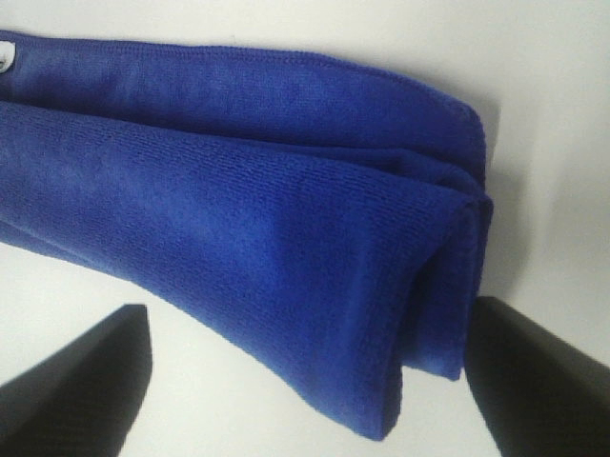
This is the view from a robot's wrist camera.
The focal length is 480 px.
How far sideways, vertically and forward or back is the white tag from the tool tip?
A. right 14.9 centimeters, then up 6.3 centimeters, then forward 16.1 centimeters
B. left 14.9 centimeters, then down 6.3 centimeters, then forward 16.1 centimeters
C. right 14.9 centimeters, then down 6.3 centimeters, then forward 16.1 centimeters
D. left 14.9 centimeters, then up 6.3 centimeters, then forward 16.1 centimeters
D

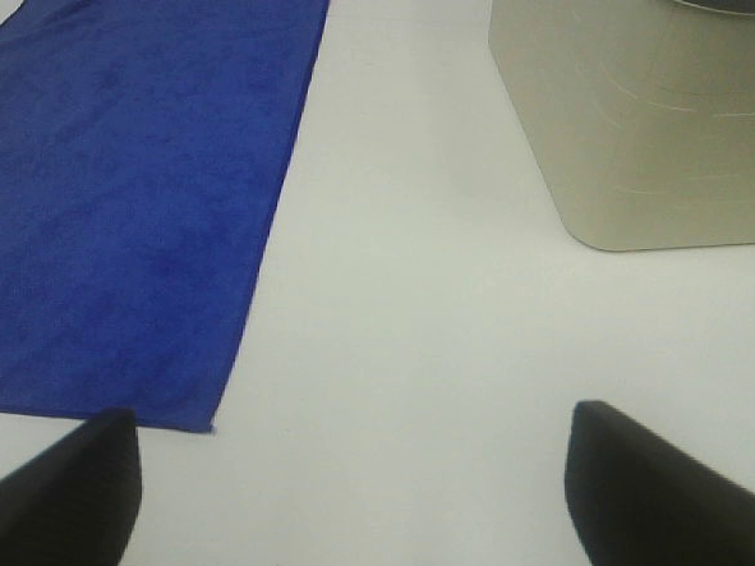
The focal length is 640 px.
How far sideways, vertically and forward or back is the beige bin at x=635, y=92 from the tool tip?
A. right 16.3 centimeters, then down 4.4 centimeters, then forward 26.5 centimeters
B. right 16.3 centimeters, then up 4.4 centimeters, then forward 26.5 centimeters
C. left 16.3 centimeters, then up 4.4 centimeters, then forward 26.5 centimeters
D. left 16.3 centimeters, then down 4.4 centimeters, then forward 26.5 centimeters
B

